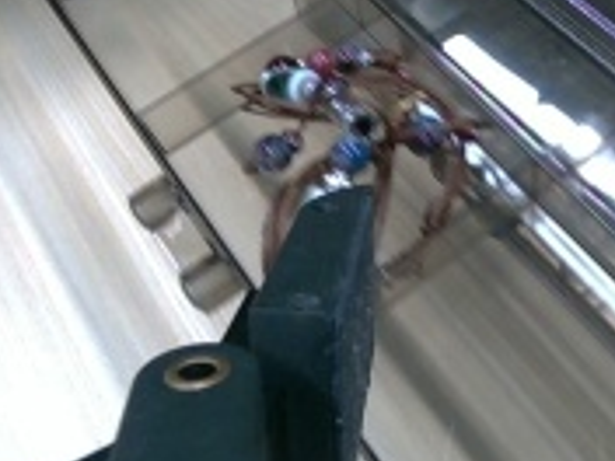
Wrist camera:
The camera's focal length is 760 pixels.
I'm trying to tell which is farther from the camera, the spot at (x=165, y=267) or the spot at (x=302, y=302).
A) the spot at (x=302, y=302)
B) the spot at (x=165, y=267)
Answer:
B) the spot at (x=165, y=267)
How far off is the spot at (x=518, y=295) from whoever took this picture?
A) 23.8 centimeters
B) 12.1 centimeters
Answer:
A) 23.8 centimeters
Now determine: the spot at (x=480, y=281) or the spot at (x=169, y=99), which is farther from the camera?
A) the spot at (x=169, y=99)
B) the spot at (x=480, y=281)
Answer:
B) the spot at (x=480, y=281)
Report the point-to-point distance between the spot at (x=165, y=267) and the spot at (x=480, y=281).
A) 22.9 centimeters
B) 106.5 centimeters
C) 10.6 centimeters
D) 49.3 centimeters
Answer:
C) 10.6 centimeters
